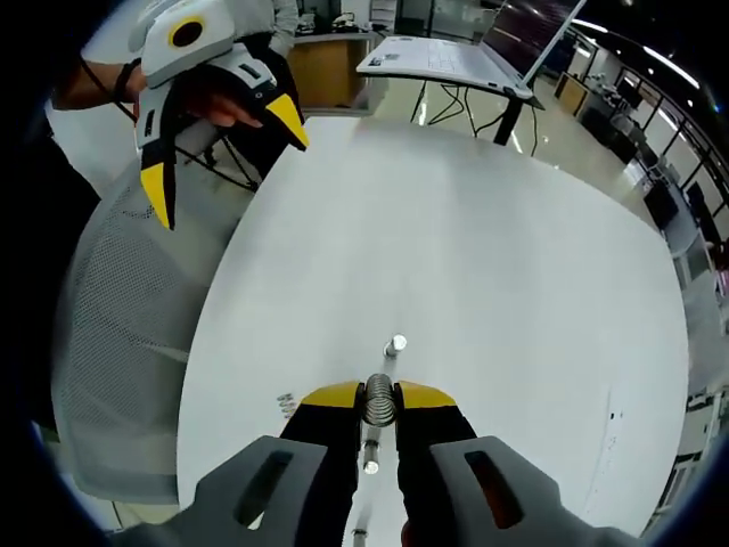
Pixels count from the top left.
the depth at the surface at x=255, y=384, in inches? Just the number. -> 8.1
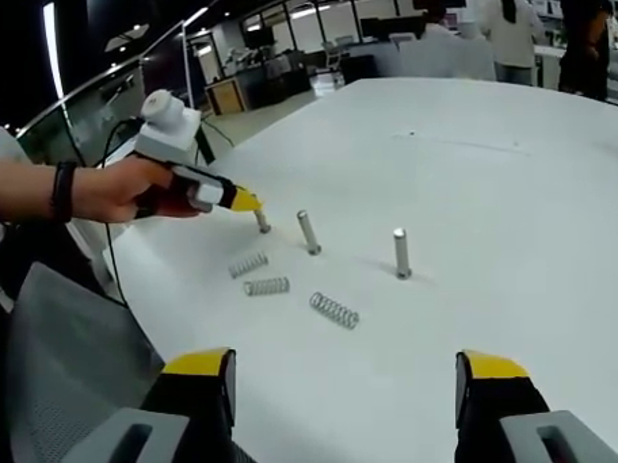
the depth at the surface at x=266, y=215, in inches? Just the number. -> 17.6
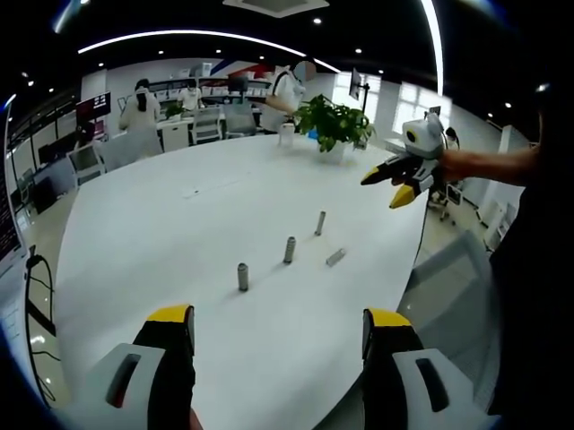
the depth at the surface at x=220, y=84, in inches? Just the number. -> 170.1
